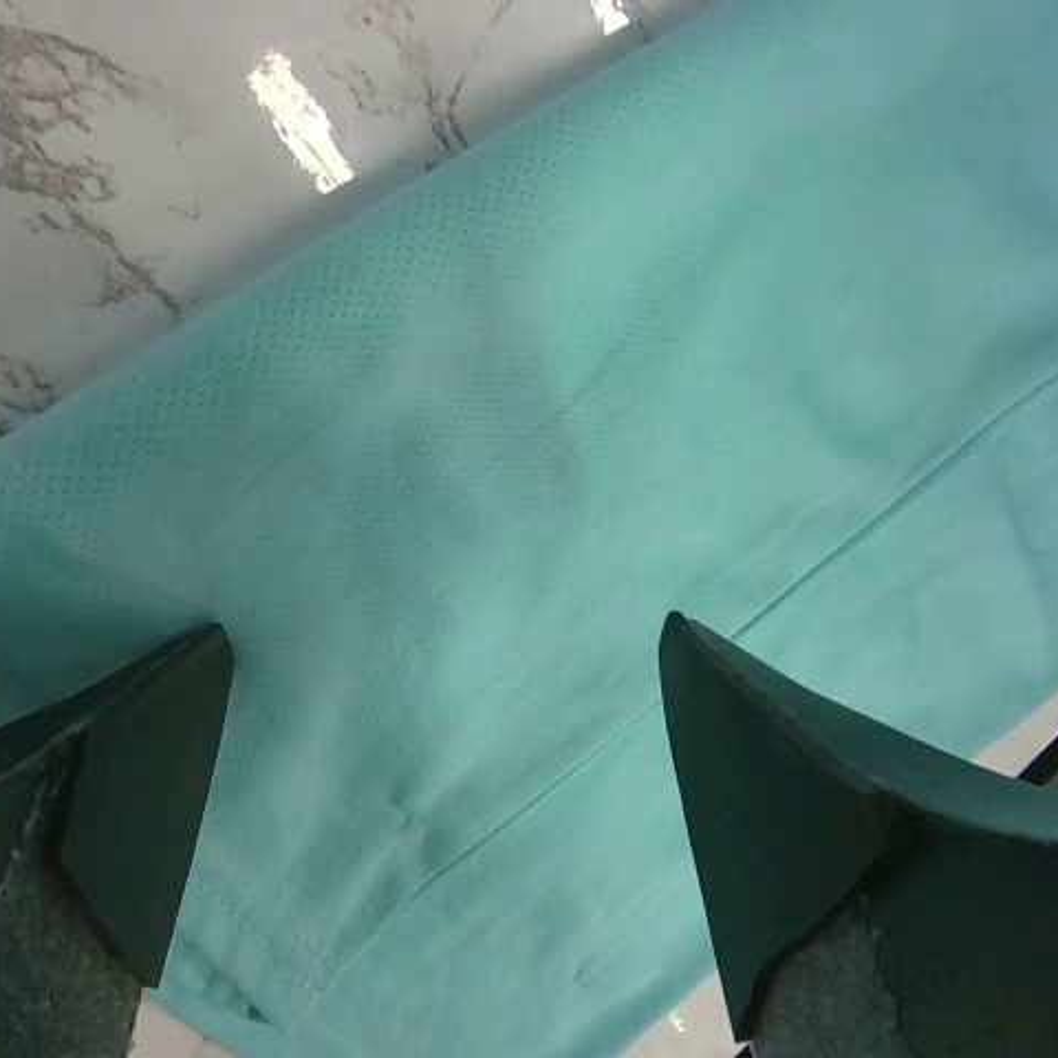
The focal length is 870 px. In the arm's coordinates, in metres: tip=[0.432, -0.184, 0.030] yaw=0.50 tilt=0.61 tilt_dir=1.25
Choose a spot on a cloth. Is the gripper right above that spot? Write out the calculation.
Cloth: pixel (748, 342)
Where the gripper would land: (390, 590)
Error right in the image ~ 0.085 m
Error up in the image ~ 0.037 m
Image right, in the arm's axes = (cos(yaw), sin(yaw)) = (cos(0.50), sin(0.50)) = (0.878, 0.479)
Image up, in the arm's axes = (-sin(yaw), cos(yaw)) = (-0.479, 0.878)
Move = error right * image right + error up * image up = 0.085 * (0.878, 0.479) + 0.037 * (-0.479, 0.878) = (0.057, 0.073) m
Target = tip + move = (0.432, -0.184) + (0.057, 0.073) = (0.489, -0.111) m
Distance to move = sqrt(0.057**2 + 0.073**2) = 0.093 m
Lined up (within 0.02 m)? 0.093 >= 0.02, so no
